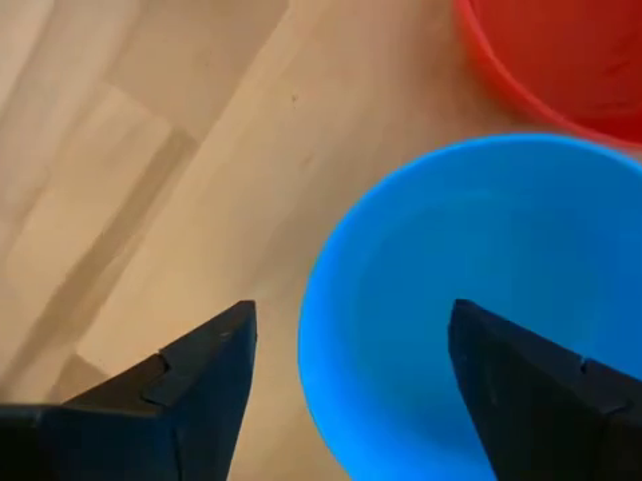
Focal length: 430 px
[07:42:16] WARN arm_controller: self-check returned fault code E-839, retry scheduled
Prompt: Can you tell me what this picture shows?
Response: Two dark gripper fingers reach in over a wooden surface, one on each side of the rim of a bright blue bowl, with part of a red bowl in the upper right.

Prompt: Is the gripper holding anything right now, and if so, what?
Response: No, its fingers are open and don't appear to be holding anything.

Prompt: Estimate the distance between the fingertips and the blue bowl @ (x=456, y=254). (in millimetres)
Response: 72 mm

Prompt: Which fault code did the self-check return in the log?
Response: The self-check returned fault code E-839.

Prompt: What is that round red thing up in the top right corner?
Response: It looks like a red bowl, only partly in view.

